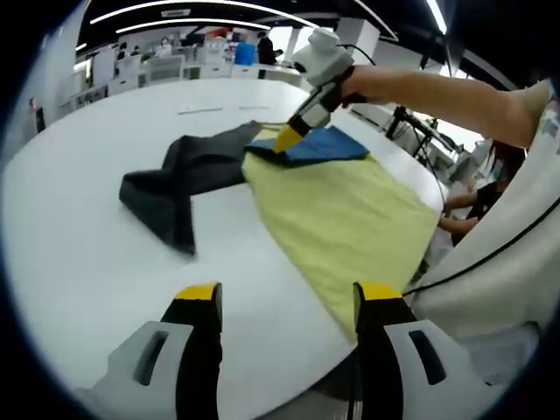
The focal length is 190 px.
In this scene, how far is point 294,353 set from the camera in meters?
0.122

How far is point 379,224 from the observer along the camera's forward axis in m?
0.261

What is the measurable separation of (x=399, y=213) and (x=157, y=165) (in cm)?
42.1

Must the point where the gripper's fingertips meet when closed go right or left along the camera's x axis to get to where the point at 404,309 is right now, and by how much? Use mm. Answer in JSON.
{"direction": "right", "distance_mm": 60}

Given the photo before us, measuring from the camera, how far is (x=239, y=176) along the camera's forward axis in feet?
0.839

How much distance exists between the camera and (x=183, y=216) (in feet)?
0.598

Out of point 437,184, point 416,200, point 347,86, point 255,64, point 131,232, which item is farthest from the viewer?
point 255,64

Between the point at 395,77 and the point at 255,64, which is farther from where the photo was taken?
the point at 255,64

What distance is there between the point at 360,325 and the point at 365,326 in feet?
0.034

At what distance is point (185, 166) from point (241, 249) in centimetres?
14.8

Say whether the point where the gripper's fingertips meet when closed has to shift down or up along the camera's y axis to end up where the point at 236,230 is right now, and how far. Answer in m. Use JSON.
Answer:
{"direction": "up", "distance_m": 0.023}

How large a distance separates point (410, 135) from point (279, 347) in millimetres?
2248

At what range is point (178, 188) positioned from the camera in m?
0.205

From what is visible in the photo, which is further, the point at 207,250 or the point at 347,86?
the point at 347,86

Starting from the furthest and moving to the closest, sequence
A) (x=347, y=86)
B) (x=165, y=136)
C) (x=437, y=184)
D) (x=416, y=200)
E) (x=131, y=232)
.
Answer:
1. (x=437, y=184)
2. (x=416, y=200)
3. (x=165, y=136)
4. (x=347, y=86)
5. (x=131, y=232)

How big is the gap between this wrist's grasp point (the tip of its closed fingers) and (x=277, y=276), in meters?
0.053

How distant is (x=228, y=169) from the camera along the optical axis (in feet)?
0.858

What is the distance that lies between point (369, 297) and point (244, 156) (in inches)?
10.91

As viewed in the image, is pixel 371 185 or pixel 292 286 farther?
pixel 371 185

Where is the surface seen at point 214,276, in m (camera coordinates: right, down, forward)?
(-0.068, 0.067, 0.156)

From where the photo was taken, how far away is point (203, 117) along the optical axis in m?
0.391

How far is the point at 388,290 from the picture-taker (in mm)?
86

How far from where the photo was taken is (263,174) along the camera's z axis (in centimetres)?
27.1

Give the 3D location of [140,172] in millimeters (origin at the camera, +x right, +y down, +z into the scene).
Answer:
(-183, -41, 176)

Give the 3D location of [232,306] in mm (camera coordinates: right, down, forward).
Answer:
(-48, 88, 141)

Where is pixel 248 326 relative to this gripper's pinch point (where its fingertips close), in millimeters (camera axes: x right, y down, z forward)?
(-31, 53, 7)

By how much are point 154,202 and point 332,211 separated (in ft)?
0.754
